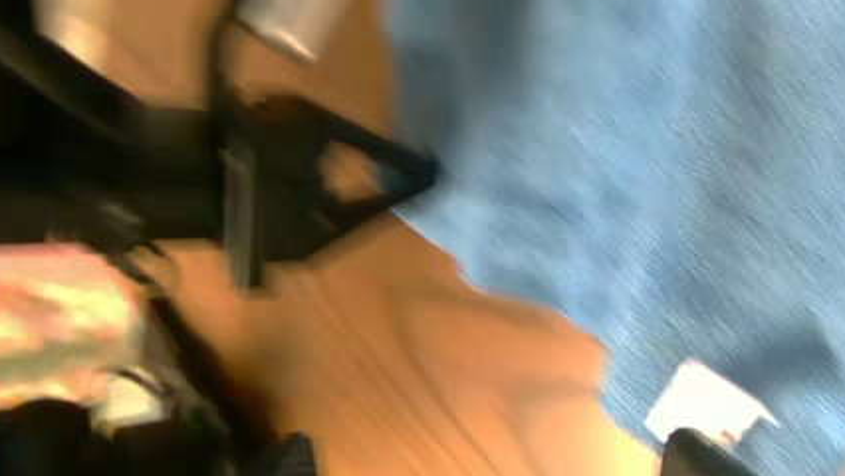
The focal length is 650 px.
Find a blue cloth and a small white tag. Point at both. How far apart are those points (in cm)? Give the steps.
Blue cloth: at (758, 96), depth ≈ 19.9 cm
Small white tag: at (707, 405), depth ≈ 21.3 cm
Offset in the image plane ≈ 10.0 cm
Depth offset = 21.3 − 19.9 = 1.4 cm
Straight-line distance = √(offset in the image plane² + depth offset²) = √(10.0² + 1.4²) = 10.1 cm
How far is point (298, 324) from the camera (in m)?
0.425
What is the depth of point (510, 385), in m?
0.281
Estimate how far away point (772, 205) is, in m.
0.197
